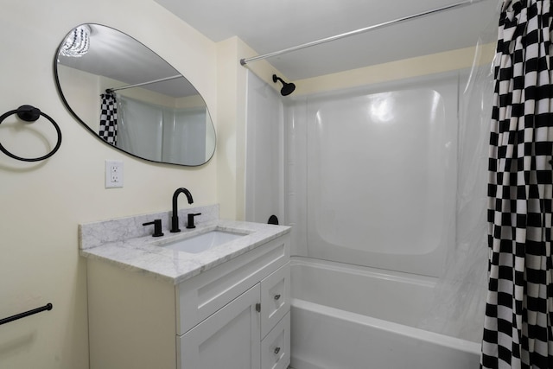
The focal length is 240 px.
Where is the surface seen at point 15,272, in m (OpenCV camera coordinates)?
(-0.92, 0.31, 0.84)

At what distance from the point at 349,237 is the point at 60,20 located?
2.30 metres

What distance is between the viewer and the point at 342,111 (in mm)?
2240

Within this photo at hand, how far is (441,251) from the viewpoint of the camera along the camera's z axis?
190 centimetres

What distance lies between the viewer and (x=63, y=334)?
96 cm

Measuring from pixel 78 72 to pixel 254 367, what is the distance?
1526mm

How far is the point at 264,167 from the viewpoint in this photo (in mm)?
2074

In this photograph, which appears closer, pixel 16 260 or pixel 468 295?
pixel 16 260

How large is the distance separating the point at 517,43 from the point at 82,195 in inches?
73.2

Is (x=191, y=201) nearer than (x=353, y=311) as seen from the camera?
Yes

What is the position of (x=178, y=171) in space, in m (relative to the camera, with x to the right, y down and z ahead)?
(-0.61, -0.08, 1.48)

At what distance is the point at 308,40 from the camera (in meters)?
1.75

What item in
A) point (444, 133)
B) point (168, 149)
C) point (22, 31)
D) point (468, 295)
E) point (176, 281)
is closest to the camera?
point (176, 281)

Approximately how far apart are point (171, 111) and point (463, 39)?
6.87 ft

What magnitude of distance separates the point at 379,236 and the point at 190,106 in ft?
6.02

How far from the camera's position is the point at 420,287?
186 cm

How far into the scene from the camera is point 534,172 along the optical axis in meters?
0.86

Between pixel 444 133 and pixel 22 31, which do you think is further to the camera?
pixel 444 133

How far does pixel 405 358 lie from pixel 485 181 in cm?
95

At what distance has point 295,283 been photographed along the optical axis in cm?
225

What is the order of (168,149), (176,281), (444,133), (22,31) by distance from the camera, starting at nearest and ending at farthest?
1. (176,281)
2. (22,31)
3. (168,149)
4. (444,133)

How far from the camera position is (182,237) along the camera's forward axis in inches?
50.4

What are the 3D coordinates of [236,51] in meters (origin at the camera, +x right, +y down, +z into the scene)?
(-0.28, -0.94, 1.68)
